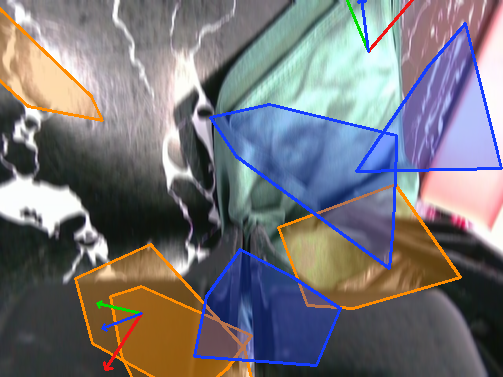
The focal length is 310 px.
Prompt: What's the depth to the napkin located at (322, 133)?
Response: 18.3 cm.

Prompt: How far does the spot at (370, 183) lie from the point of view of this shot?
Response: 23.8 cm.

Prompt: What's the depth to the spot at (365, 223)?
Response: 19.3 cm.

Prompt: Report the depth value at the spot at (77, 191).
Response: 9.7 cm.

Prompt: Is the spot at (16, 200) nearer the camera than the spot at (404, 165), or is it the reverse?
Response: The spot at (16, 200).

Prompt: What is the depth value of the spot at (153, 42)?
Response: 9.7 cm.

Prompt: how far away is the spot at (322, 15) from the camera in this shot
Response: 14.8 cm.

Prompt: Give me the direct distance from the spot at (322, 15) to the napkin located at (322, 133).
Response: 6.3 cm.

